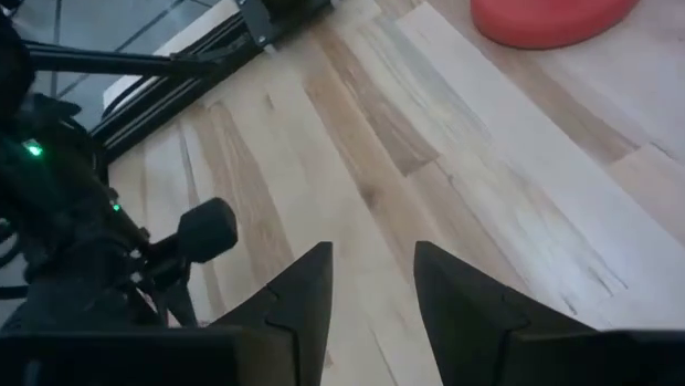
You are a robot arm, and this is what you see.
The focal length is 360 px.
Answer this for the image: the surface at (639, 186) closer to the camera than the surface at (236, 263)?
Yes.
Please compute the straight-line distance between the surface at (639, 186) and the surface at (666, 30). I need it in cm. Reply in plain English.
They're about 14 centimetres apart.
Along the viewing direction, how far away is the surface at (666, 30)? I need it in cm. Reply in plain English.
It's roughly 30 centimetres from the lens.
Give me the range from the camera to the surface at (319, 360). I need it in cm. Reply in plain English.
Close to 8 centimetres.
